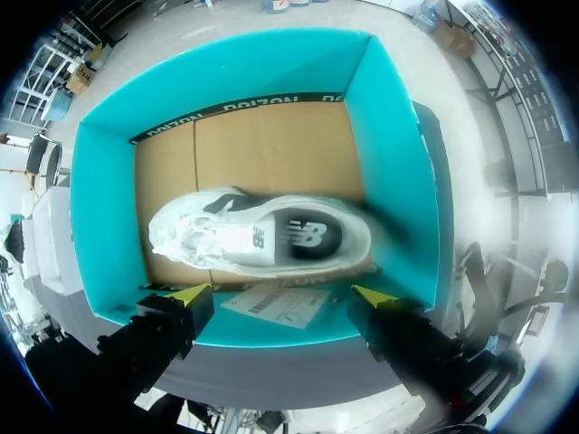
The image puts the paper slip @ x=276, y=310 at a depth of 18.1 cm.
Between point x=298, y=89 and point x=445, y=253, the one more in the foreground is point x=298, y=89.
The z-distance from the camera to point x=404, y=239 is 17.4 cm.
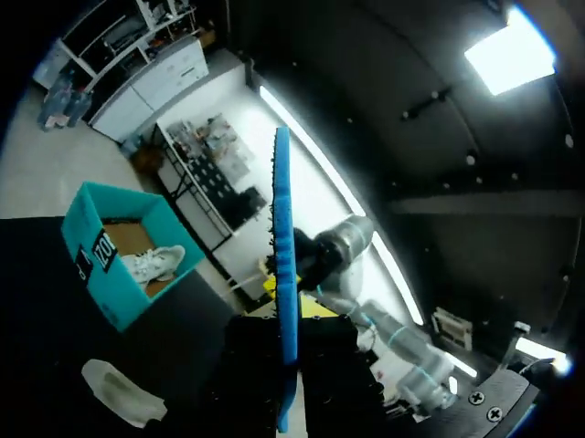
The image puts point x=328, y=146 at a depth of 299.4 cm.
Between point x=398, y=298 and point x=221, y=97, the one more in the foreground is point x=221, y=97.
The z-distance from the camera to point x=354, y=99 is 235.8 cm.
